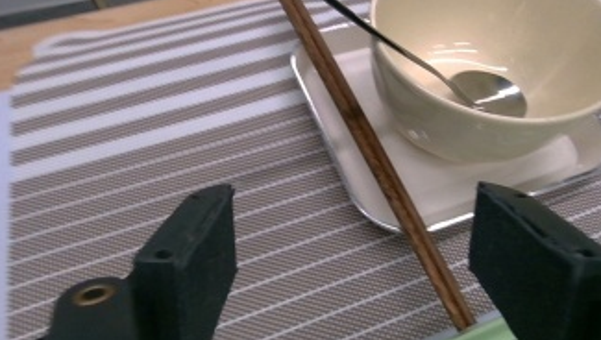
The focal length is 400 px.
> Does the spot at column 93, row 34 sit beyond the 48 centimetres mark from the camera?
nope
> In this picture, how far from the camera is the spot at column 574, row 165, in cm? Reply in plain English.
The spot at column 574, row 165 lies at roughly 22.3 centimetres from the camera.
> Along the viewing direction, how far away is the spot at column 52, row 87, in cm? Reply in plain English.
The distance from the camera to the spot at column 52, row 87 is 26.7 centimetres.
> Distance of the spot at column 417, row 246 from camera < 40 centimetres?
yep
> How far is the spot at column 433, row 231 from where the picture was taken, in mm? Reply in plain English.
Relative to the camera, the spot at column 433, row 231 sits at a depth of 204 millimetres.
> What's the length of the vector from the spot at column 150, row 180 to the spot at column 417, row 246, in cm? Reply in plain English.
The spot at column 150, row 180 and the spot at column 417, row 246 are 14.7 centimetres apart.
